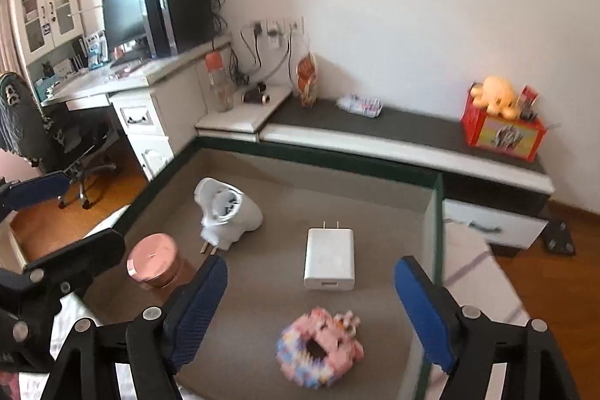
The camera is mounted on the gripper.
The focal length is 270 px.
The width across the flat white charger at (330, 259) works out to 4.0 cm.
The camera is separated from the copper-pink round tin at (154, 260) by 17.8 cm.
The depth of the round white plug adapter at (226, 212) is 23.6 cm.
